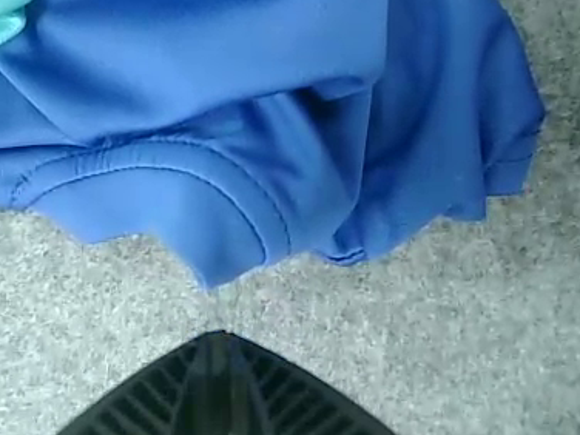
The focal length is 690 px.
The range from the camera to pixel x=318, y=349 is twenty-one centimetres.
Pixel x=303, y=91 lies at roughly sixteen centimetres from the camera.
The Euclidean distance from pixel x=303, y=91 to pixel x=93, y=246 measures nine centimetres.
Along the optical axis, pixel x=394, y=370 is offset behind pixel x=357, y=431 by ten centimetres.
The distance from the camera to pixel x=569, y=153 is twenty centimetres.
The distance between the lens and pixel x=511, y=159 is nineteen centimetres.
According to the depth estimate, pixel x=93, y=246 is twenty-one centimetres from the camera.
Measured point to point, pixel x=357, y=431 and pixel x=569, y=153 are thirteen centimetres apart.
